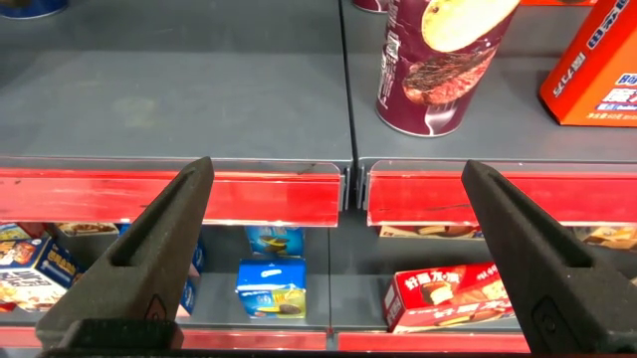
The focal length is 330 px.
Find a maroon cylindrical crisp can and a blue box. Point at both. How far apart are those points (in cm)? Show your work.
Maroon cylindrical crisp can: pixel (445, 33), depth ~ 17.5 cm
Blue box: pixel (271, 279), depth ~ 44.7 cm
Difference in the image plane ~ 25.5 cm
Depth difference = 44.7 - 17.5 = 27.2 cm
Straight-line distance = sqrt(difference in the image plane**2 + depth difference**2) = sqrt(25.5**2 + 27.2**2) = 37.3 cm
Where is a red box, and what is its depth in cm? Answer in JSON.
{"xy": [450, 296], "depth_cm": 45.6}
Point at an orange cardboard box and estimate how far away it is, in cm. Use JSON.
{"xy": [589, 86], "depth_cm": 20.8}
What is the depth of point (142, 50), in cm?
30.4
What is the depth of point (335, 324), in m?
0.533
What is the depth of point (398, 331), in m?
0.511
